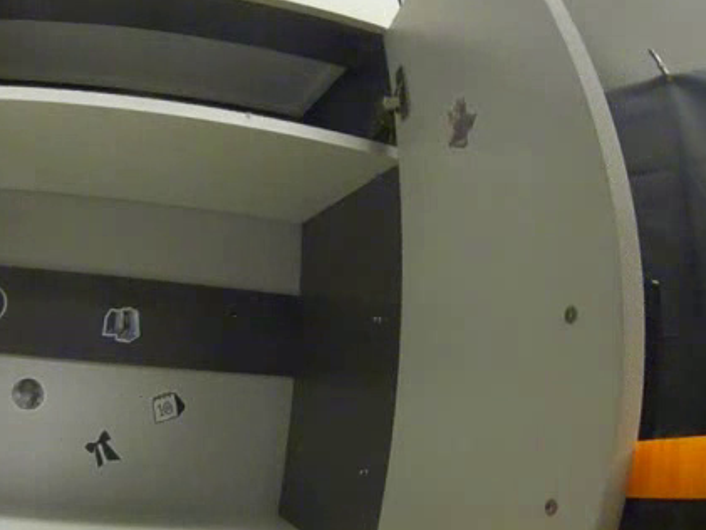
Depth estimate for point (227, 145), please. No need to be exact.

around 491 mm

Point (84, 356) or point (458, 445), which one's closer?

point (458, 445)

Compare the depth of point (119, 376) and point (421, 34). Which is farther?

point (119, 376)

